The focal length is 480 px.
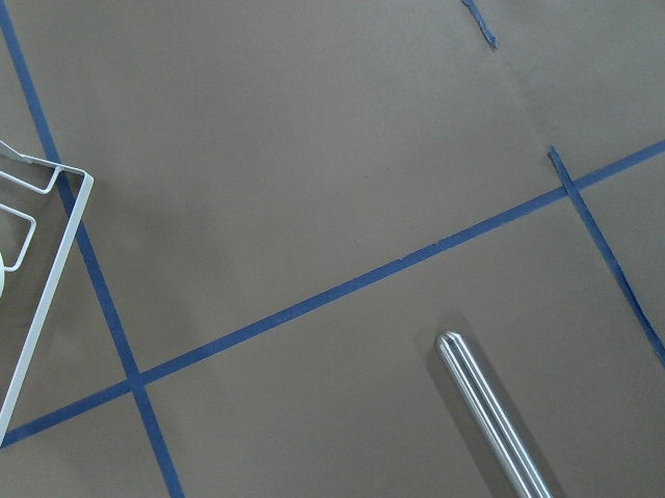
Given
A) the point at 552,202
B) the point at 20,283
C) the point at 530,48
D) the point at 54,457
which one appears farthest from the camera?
the point at 530,48

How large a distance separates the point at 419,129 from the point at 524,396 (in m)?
0.245

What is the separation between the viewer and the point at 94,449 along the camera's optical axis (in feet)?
1.210

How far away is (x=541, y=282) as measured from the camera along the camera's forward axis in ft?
1.350

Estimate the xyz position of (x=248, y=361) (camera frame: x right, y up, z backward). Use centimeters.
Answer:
(-6.7, -8.8, -38.7)

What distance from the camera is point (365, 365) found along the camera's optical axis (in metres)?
0.391

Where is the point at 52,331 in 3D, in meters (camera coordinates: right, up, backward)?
(-0.223, -0.064, -0.384)

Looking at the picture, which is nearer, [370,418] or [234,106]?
[370,418]

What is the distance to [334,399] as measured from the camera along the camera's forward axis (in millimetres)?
385

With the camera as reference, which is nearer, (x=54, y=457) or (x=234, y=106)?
(x=54, y=457)

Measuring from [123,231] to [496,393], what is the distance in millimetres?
334

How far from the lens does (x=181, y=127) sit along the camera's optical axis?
1.386 ft

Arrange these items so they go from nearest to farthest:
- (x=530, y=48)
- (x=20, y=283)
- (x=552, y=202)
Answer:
1. (x=20, y=283)
2. (x=552, y=202)
3. (x=530, y=48)

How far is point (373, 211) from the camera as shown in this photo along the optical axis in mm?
417

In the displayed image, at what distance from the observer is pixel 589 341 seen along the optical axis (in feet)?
1.324

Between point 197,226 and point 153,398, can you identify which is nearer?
point 153,398

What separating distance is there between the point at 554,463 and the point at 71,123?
0.491 m

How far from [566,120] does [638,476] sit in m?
0.308

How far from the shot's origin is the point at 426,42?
1.479ft

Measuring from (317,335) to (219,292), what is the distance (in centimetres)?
8.8

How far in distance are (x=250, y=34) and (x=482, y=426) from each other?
394 millimetres

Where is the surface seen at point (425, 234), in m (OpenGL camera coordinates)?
(0.079, 0.015, -0.415)

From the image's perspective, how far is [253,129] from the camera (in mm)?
426
